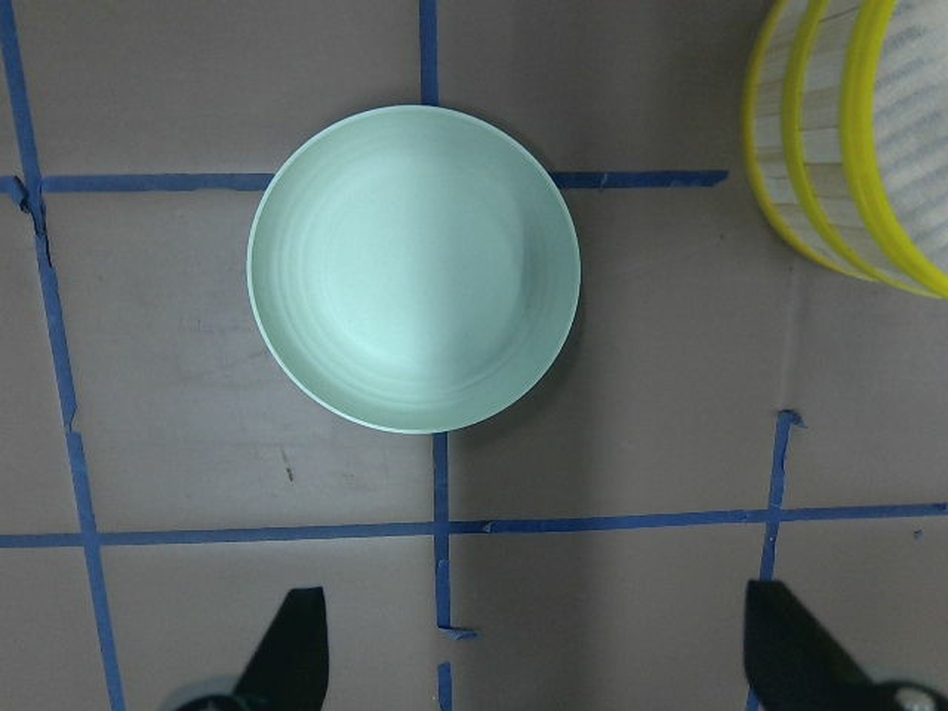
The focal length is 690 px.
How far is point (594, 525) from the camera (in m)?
0.495
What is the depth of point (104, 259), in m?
0.427
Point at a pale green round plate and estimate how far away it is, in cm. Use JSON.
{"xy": [412, 252], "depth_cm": 43.2}
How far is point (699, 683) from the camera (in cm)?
53.7
